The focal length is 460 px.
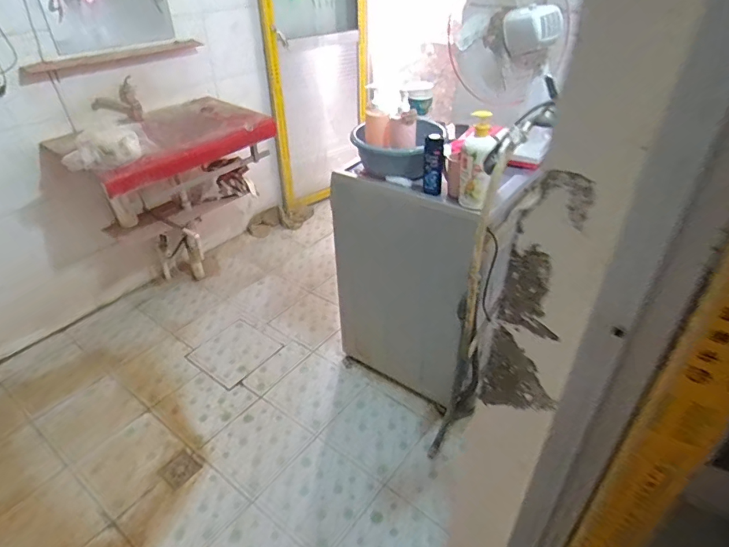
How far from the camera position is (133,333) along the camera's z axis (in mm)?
2156

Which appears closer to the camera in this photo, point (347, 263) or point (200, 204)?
point (347, 263)

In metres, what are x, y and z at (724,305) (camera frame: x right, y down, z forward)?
(0.276, 0.025, 0.349)

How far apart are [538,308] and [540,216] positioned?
115 millimetres

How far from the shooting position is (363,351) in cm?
185.7

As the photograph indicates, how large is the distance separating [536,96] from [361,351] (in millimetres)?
1127

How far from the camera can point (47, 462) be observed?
1544 millimetres

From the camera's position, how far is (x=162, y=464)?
5.033 feet

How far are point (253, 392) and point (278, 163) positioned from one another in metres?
1.538

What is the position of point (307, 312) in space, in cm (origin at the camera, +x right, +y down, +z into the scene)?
(-27.7, 18.9, 221.2)

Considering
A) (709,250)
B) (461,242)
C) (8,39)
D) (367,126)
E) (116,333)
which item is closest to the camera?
(709,250)

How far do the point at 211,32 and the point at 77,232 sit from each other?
1.131m

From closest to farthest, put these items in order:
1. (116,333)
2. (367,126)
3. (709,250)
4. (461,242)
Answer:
(709,250) < (461,242) < (367,126) < (116,333)

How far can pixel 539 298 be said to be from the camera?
535mm

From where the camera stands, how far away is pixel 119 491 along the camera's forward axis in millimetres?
1459

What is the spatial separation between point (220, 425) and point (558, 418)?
4.522ft

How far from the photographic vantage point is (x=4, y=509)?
1420mm

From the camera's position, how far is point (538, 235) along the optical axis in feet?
1.648

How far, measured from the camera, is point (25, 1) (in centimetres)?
162.3

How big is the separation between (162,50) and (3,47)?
65.4 cm

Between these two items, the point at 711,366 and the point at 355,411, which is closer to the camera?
the point at 711,366

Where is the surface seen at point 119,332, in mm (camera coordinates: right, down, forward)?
(-1155, 279, 2150)

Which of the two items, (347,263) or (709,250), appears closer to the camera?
(709,250)
